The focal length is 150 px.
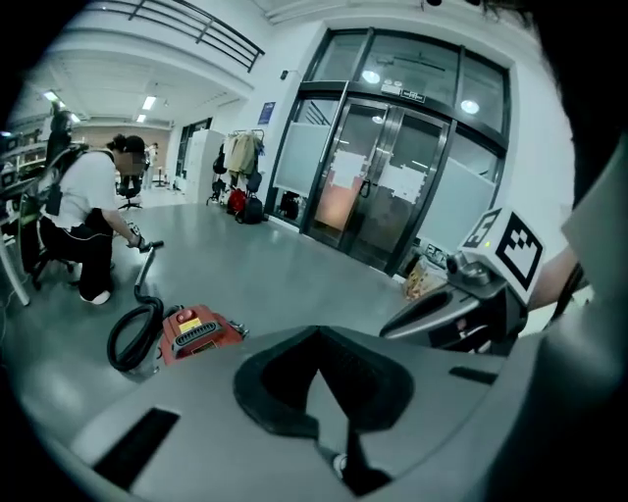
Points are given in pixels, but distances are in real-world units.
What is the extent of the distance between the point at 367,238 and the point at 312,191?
1.182 metres

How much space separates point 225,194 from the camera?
243.0cm

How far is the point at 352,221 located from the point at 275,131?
2078mm

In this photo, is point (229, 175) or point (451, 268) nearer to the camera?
point (451, 268)

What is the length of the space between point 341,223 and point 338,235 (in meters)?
0.224

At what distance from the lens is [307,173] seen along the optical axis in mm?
2383

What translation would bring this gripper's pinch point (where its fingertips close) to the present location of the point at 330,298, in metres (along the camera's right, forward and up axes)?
(0.108, 1.223, -0.394)

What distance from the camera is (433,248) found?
183.8cm

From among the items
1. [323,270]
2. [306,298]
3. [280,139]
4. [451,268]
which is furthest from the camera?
[280,139]

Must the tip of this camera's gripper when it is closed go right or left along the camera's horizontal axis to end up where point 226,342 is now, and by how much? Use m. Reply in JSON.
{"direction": "left", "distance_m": 0.245}

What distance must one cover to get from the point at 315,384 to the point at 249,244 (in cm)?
159.9

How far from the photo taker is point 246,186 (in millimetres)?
2118

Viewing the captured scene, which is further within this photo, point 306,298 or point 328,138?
point 328,138

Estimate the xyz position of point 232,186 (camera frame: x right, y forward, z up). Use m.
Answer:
(-1.638, 2.473, 1.224)

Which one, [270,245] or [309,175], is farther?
[309,175]

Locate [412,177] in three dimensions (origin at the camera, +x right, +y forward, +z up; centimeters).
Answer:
(132.3, 173.7, 101.6)

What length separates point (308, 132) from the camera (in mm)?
2179

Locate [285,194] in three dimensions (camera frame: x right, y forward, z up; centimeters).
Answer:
(-62.9, 271.2, 108.1)

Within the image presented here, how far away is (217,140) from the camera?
2.452 meters

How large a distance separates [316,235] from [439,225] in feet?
6.383

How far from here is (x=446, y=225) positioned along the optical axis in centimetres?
168.1

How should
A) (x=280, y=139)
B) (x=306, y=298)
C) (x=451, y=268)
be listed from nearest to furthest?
(x=451, y=268), (x=306, y=298), (x=280, y=139)

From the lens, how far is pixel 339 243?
2.459 m

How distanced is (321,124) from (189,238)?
2.635 m

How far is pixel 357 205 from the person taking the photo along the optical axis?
7.127 feet

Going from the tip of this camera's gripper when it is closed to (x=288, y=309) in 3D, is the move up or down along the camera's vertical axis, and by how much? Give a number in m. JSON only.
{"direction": "down", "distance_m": 0.392}

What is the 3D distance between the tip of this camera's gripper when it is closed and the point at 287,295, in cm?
116.0
